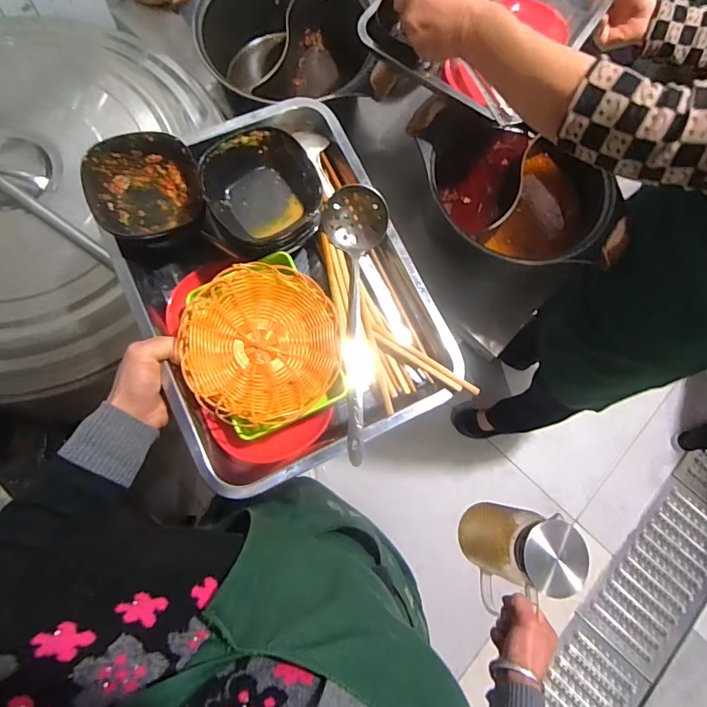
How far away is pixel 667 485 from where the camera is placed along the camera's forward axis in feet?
4.75

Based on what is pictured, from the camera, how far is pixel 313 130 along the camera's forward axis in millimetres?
536

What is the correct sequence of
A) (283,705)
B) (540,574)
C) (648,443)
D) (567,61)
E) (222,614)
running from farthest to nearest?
(648,443)
(540,574)
(567,61)
(222,614)
(283,705)

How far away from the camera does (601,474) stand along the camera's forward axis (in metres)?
1.45

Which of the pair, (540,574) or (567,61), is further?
(540,574)

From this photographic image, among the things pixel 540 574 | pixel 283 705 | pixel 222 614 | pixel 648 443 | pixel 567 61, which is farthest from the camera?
pixel 648 443

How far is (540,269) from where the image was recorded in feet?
2.38

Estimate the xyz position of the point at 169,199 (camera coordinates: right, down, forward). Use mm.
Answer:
(-202, -169, 483)

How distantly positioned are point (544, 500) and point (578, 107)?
128.3 cm

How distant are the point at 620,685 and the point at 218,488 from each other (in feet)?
4.96

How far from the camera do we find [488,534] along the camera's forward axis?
66.7 cm

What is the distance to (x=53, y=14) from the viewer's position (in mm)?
810

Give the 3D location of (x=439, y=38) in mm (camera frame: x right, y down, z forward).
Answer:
(98, -357, 499)

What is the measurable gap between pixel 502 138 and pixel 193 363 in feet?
2.14

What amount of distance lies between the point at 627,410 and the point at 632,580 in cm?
52.6

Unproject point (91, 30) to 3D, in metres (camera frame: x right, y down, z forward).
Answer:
(-0.515, -0.635, 0.866)

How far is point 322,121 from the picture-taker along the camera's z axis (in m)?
0.52

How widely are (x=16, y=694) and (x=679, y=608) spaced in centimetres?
175.6

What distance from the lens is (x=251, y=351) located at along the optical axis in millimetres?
441

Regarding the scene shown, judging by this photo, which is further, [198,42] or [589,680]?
[589,680]

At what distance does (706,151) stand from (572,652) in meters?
1.44

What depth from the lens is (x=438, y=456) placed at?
4.858ft

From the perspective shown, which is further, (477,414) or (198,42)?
(477,414)
